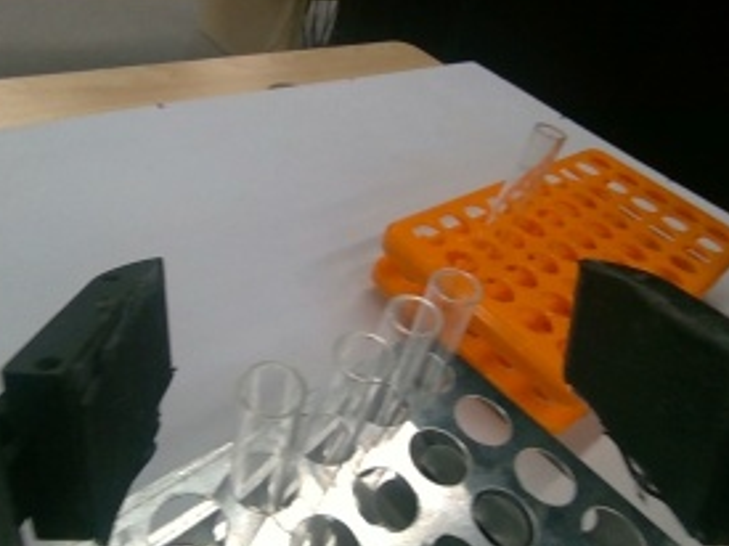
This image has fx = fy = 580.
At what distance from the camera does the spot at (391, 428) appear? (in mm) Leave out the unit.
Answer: 172
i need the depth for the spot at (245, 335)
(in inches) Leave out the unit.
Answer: 10.9
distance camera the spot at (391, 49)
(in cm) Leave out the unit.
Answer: 70.1
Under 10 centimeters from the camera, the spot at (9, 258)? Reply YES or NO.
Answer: NO
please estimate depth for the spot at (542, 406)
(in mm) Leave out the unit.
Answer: 271
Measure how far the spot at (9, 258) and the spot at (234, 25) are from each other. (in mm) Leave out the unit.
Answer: 1946
